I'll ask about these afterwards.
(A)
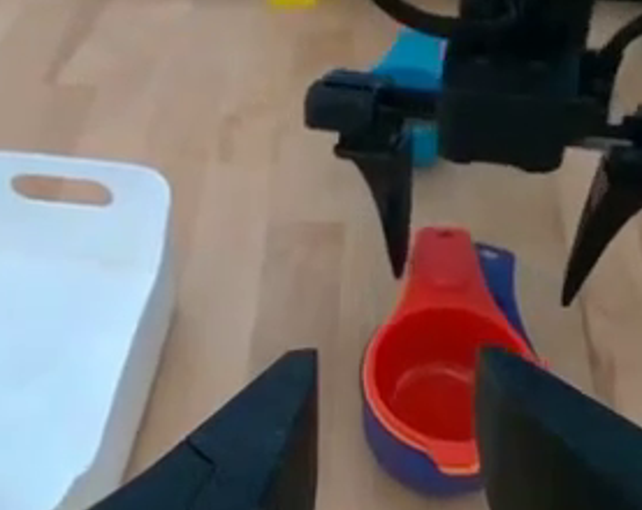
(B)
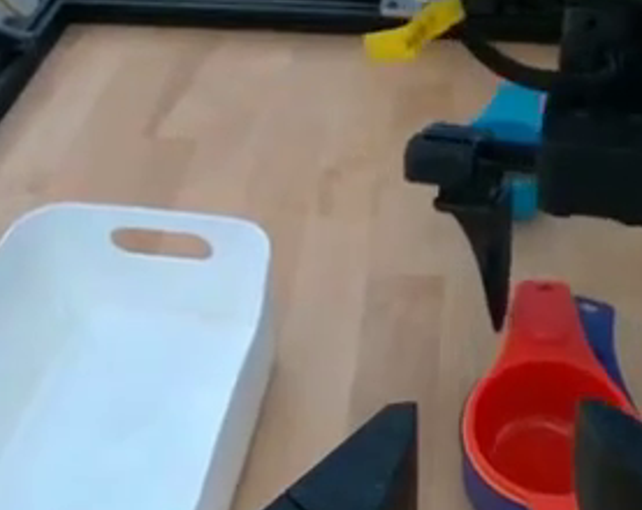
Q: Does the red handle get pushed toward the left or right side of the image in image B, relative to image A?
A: Right.
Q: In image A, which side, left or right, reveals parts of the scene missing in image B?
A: Right.
